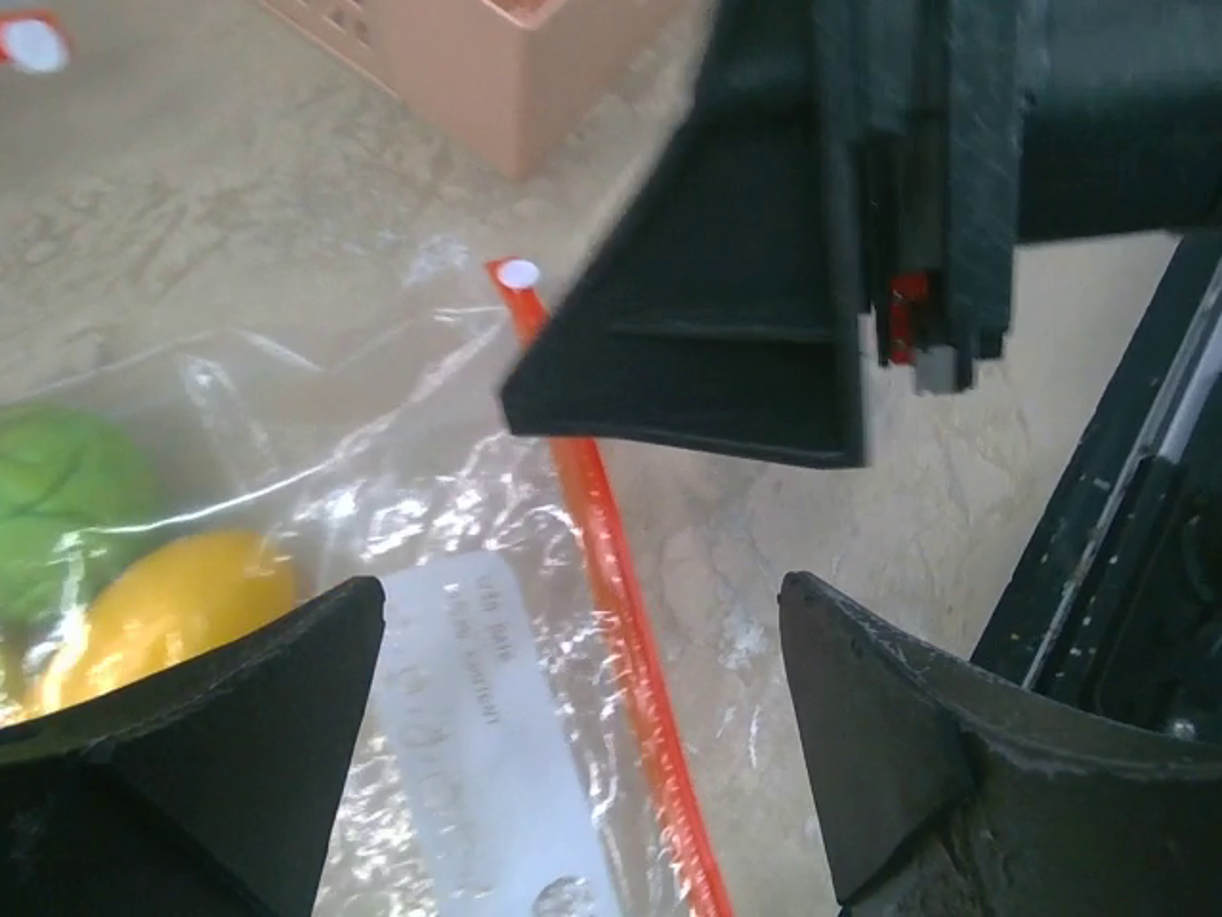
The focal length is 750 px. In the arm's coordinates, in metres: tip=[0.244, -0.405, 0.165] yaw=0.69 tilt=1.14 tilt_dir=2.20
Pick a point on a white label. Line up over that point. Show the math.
White label: at (510, 845)
Spot straight below the gripper: (543, 643)
Offset right in the picture ~ -0.011 m
Offset up in the picture ~ -0.065 m
Picture right, in the arm's axes = (cos(yaw), sin(yaw)) = (cos(0.69), sin(0.69)) = (0.771, 0.637)
Picture up, in the arm's axes = (-sin(yaw), cos(yaw)) = (-0.637, 0.771)
Move = offset right * picture right + offset up * picture up = -0.011 * (0.771, 0.637) + (-0.065) * (-0.637, 0.771) = (0.033, -0.057) m
Goal = tip + move = (0.244, -0.405) + (0.033, -0.057) = (0.277, -0.462) m
Distance to move = sqrt(0.033**2 + (-0.057)**2) = 0.066 m
Lined up to begin with (within 0.02 m)? 0.066 >= 0.02, so no
